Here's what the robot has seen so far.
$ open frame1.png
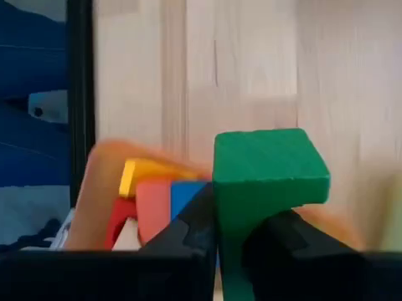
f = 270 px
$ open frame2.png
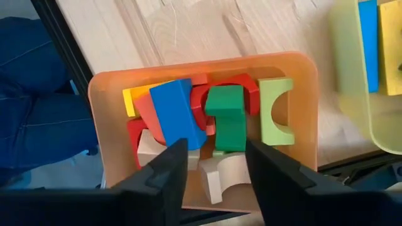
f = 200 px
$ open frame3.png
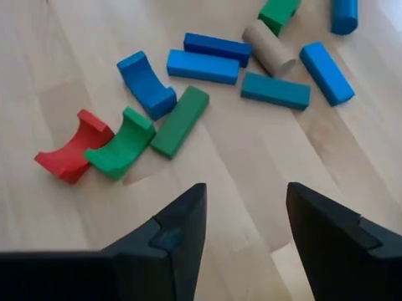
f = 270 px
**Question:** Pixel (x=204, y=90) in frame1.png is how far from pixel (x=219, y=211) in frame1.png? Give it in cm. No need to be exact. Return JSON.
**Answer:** {"value_cm": 18}

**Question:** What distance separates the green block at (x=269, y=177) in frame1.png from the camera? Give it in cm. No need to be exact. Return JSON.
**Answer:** {"value_cm": 7}

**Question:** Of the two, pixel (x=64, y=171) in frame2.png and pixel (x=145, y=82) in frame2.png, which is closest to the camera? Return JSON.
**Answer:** {"value": "pixel (x=145, y=82) in frame2.png"}

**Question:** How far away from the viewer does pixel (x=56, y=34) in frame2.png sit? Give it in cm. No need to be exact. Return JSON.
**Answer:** {"value_cm": 25}

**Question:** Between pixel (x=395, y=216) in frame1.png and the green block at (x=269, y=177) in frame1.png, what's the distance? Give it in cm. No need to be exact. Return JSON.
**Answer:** {"value_cm": 19}

